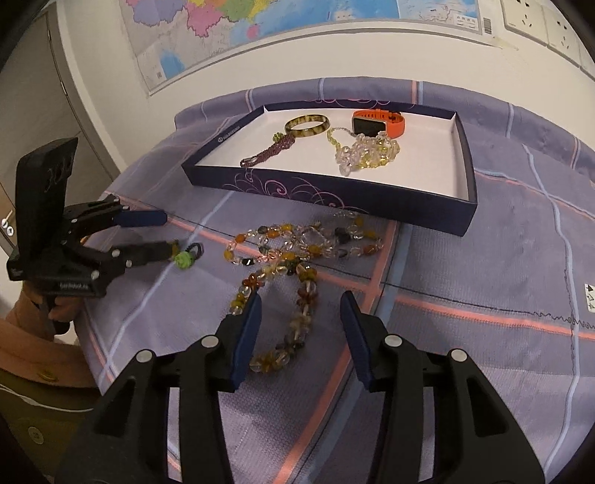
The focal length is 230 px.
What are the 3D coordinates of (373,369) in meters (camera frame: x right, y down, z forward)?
(0.025, 0.043, 0.065)

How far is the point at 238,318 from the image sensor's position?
9.0cm

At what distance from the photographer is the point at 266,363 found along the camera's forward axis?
0.107 m

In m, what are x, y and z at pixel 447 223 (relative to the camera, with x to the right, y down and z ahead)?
(0.101, -0.011, 0.132)

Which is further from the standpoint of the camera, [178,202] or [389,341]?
[178,202]

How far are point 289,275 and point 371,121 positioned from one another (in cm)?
19.2

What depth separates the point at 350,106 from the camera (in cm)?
27.4

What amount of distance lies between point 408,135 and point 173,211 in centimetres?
29.2

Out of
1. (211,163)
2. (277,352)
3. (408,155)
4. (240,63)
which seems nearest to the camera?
(277,352)

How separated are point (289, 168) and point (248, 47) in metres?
0.356

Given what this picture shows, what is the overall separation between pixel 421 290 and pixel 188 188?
0.900 ft

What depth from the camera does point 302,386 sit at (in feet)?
0.330

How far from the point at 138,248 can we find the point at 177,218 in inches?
3.28

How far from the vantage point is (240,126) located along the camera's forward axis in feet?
1.014

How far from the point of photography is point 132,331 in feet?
0.459

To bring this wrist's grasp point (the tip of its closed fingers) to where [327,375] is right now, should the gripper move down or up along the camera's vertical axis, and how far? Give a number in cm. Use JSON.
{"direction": "down", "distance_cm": 3.3}

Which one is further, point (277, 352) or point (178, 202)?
point (178, 202)

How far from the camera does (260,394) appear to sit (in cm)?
10.1

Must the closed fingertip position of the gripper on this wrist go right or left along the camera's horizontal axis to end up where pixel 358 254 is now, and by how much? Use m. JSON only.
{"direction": "right", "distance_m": 0.037}

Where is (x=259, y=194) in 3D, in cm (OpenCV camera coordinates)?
(-3.8, -4.4, 21.4)

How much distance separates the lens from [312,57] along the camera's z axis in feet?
1.054

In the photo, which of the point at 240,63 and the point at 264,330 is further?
the point at 240,63

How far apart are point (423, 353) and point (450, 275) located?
2.83 inches

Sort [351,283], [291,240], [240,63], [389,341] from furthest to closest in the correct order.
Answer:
[240,63] → [291,240] → [351,283] → [389,341]

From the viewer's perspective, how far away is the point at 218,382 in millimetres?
61

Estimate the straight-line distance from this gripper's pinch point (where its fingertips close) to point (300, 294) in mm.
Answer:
5

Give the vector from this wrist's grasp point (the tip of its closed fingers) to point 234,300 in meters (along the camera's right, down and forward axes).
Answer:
(-0.043, 0.003, 0.012)
